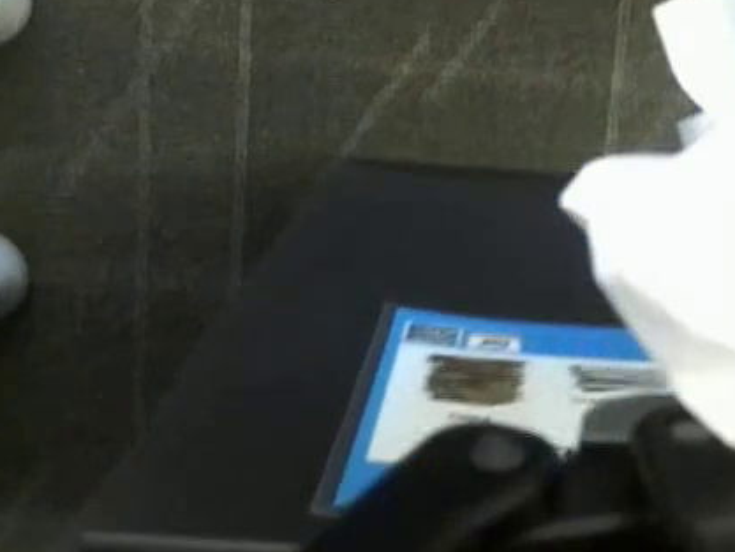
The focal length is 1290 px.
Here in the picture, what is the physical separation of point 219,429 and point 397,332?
0.460ft

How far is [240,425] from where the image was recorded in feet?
1.746

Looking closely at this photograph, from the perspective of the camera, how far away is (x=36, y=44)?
1096 mm

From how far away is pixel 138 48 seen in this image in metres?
1.088

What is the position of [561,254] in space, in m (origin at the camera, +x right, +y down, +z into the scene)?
(0.121, -0.013, 0.799)

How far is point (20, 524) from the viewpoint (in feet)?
4.019

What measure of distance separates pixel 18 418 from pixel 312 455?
0.747 m

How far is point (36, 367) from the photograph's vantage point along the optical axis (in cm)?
118.0

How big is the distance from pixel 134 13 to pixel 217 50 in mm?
71

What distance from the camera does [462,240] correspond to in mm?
828

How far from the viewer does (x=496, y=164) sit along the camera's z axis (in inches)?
42.39

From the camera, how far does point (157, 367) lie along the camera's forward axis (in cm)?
116.9

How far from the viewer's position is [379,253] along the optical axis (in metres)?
0.792

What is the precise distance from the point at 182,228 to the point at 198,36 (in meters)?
0.163

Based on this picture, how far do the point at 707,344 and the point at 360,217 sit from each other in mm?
740

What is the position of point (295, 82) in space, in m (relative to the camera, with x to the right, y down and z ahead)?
(-0.058, -0.160, 1.080)

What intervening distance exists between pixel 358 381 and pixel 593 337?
134mm

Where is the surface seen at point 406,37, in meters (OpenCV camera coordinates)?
(0.032, -0.195, 1.056)
